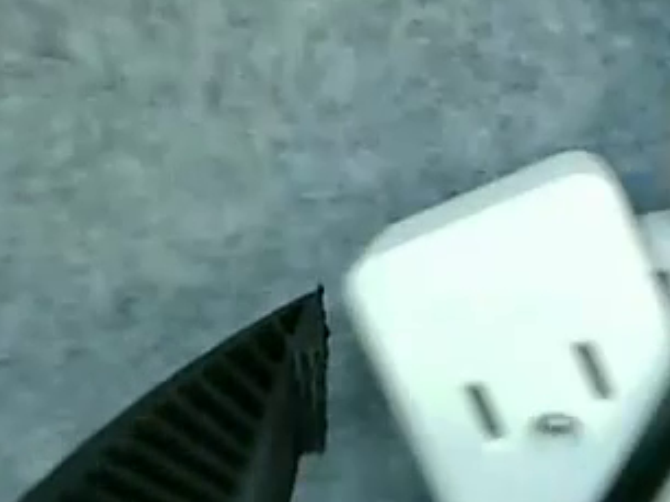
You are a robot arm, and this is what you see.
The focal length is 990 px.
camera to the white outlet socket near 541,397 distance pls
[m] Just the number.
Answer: 0.096
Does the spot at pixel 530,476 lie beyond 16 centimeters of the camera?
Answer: no
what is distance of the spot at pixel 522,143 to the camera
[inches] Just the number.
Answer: 4.1
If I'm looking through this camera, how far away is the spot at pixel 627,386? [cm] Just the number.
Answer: 9.4
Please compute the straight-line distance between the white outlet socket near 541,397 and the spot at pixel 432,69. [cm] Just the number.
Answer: 3.6
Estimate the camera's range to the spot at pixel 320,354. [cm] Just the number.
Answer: 11.3
